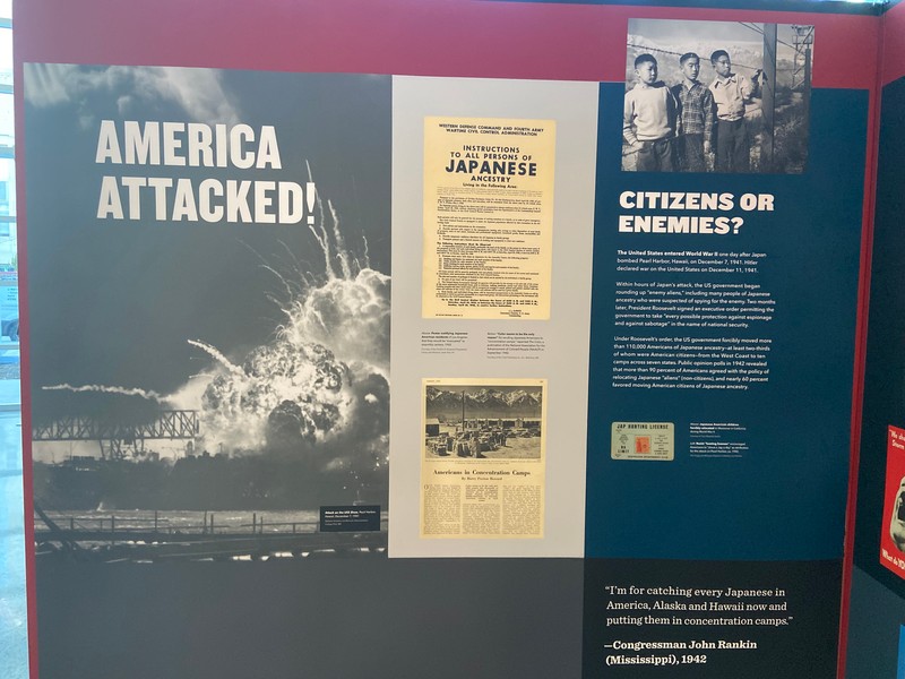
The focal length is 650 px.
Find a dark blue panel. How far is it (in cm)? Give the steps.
Location: (776, 410)
Endpoints: (701, 556), (817, 91)
Size in pixels = sqrt((817 - 701)^2 + (556 - 91)^2) = 479 px
Physical size ≈ 126.0 cm
Distance = focal length * physical size / size in pixels = 650 * 126.0 / 479 = 171.0 cm
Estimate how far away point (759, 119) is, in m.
1.667
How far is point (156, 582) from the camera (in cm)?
168.1
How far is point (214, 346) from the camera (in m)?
1.655
